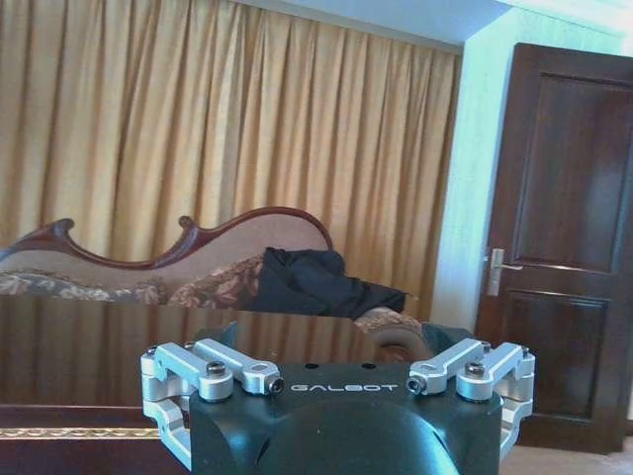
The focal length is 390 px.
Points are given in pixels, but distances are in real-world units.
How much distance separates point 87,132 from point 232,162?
888 millimetres

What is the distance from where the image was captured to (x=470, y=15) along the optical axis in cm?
211.9

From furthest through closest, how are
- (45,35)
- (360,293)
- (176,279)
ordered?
(45,35), (176,279), (360,293)

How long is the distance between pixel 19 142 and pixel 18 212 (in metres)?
0.408

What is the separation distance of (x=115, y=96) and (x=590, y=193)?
2.695 metres

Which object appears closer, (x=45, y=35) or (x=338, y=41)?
(x=45, y=35)

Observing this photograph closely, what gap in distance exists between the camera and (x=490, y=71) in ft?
6.947

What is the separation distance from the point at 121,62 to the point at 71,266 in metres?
1.295

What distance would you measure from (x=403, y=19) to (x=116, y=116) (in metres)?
1.805

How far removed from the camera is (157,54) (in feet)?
7.861

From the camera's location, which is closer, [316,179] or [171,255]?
[171,255]

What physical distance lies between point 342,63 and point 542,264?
179.7cm

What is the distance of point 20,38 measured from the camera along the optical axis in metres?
2.211

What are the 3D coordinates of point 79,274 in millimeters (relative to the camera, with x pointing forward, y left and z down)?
(1783, 1077, 162)

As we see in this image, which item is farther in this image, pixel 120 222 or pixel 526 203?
pixel 120 222

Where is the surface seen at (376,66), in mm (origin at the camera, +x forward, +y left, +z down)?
(2722, -456, -1222)

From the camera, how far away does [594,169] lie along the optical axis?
6.287ft

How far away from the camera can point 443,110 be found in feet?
9.368

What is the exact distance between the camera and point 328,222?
2.705 meters

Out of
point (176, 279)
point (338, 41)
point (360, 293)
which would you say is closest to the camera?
point (360, 293)

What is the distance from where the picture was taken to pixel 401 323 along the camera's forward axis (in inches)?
51.84

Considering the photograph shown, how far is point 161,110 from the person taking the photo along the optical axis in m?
2.412

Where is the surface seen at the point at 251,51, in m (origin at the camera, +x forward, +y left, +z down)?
(2.537, 0.395, -1.238)
